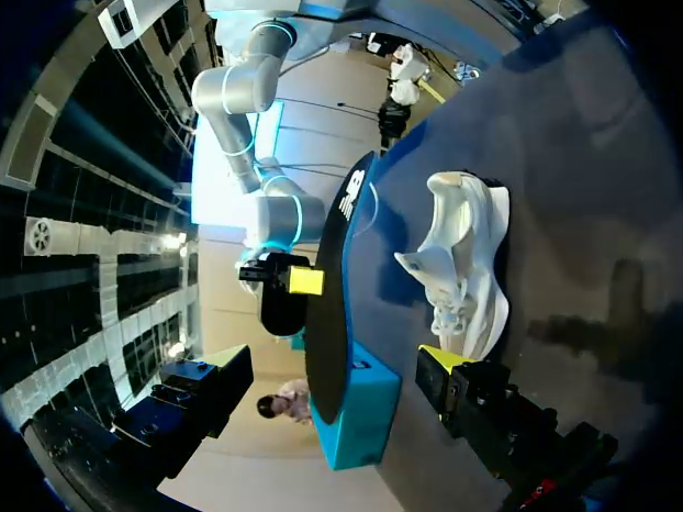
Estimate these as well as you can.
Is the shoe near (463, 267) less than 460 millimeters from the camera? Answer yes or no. yes
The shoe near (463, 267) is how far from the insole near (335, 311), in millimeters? Roughly 167 millimeters in a straight line.
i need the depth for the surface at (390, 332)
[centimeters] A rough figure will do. Close to 57 centimeters.
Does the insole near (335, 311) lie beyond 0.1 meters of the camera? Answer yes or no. yes
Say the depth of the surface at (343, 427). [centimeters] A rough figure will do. Roughly 43 centimeters.
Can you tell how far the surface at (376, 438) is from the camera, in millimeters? 453 millimeters.
